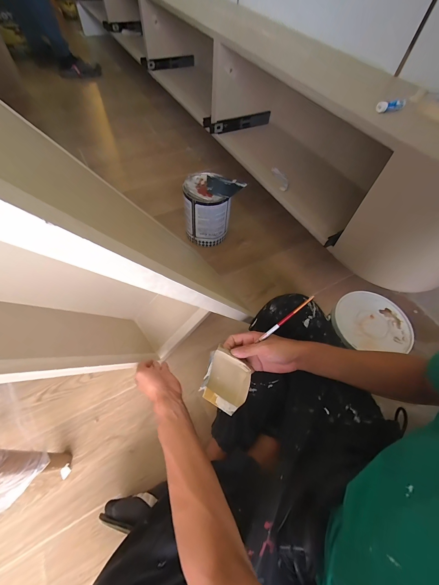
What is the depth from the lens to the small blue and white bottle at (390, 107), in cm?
52.6
